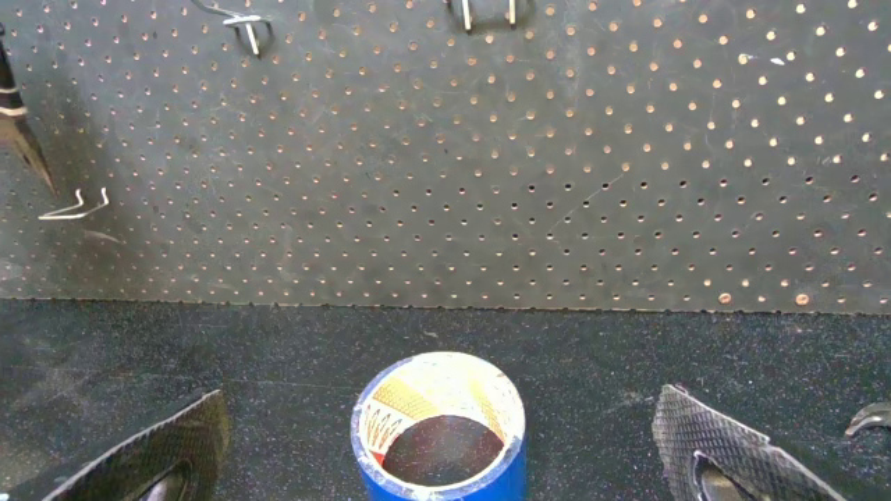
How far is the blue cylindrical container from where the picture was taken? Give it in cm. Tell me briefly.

It's roughly 27.0 cm from the lens.

